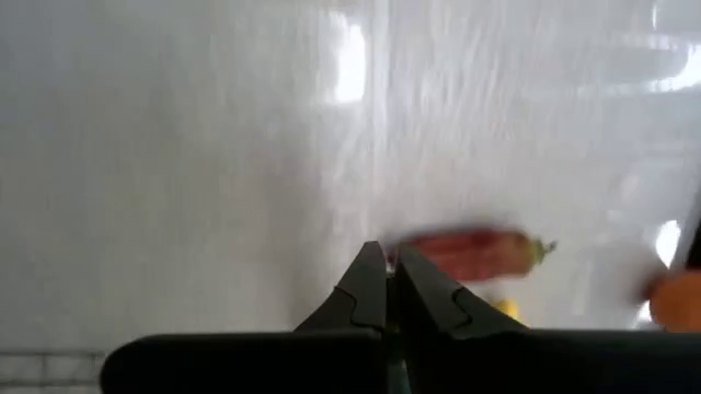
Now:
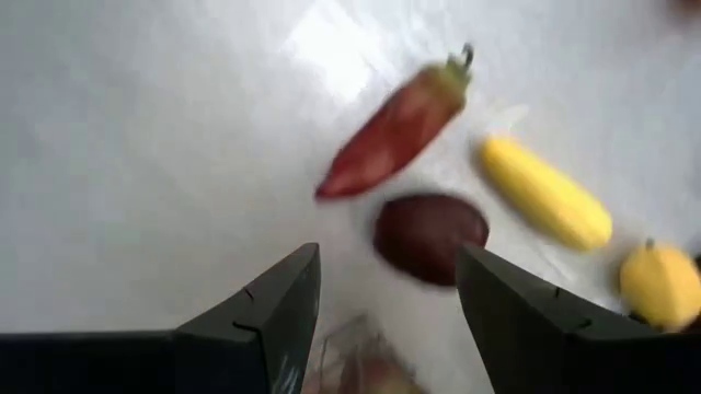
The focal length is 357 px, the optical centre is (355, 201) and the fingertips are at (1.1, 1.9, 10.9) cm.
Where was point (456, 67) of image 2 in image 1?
[541, 248]
